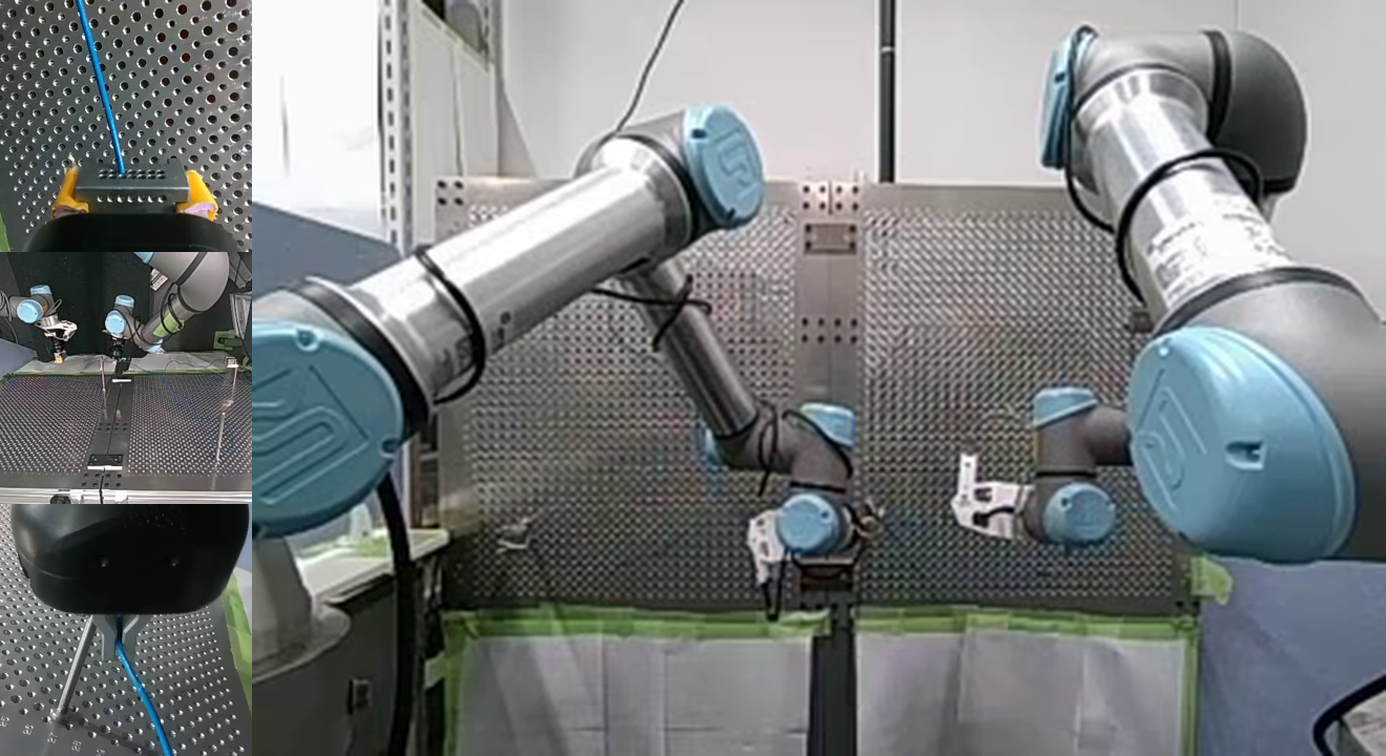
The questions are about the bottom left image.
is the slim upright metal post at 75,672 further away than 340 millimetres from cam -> No.
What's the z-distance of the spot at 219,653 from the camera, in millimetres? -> I'd say 437 millimetres.
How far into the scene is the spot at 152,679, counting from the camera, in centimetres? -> The spot at 152,679 sits about 34.6 centimetres away.
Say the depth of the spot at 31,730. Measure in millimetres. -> Its depth is about 243 millimetres.
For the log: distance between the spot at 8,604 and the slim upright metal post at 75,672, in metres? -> Roughly 0.175 metres.
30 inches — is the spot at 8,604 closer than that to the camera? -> Yes.
